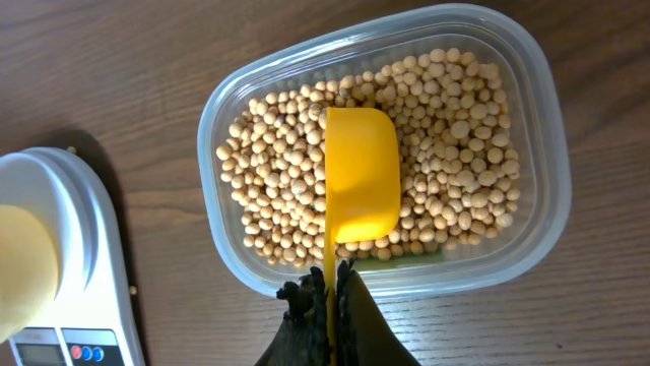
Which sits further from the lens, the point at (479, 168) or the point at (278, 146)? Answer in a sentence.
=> Between the point at (278, 146) and the point at (479, 168), the greater distance from the camera belongs to the point at (278, 146).
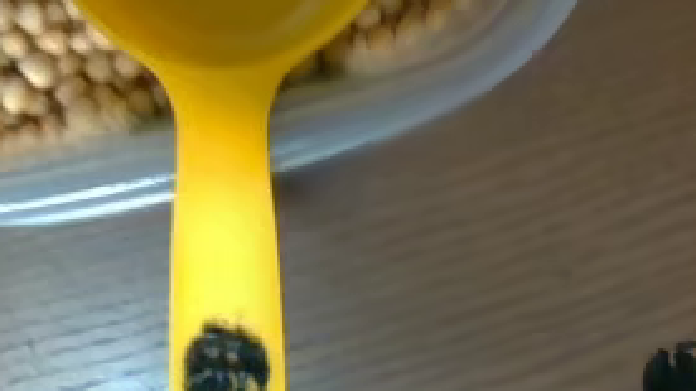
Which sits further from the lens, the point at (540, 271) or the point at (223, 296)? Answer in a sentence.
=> Between the point at (223, 296) and the point at (540, 271), the greater distance from the camera belongs to the point at (540, 271).
